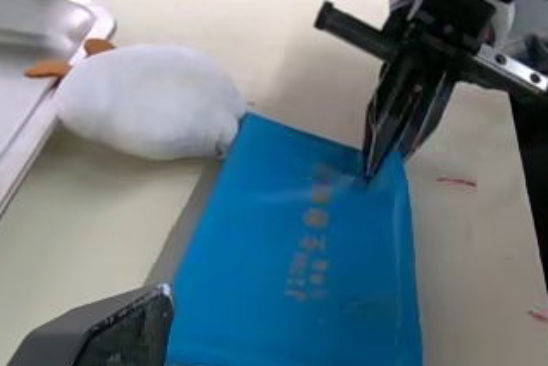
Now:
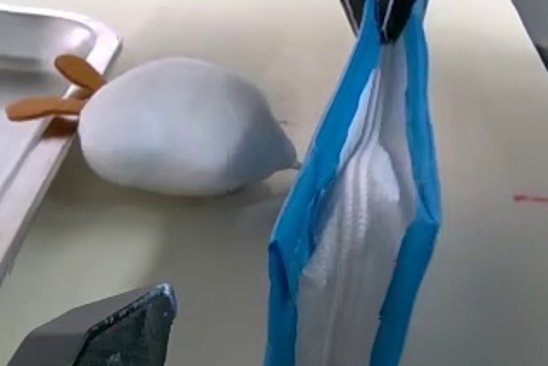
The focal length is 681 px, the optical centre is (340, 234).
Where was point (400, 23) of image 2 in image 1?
moved
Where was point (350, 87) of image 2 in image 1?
moved
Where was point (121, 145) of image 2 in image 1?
[102, 118]
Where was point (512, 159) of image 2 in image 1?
[443, 146]
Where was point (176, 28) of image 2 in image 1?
[170, 11]
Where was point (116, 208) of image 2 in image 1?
[96, 168]
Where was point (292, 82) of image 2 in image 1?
[264, 66]
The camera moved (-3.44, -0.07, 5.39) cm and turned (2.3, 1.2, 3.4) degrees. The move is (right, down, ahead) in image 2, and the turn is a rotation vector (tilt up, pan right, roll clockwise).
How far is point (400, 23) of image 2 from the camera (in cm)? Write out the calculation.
Same point in image 1: it moved, so can't triangulate
Depth ≈ 22.4 cm
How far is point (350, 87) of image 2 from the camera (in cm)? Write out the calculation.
Same point in image 1: it moved, so can't triangulate
Depth ≈ 17.5 cm
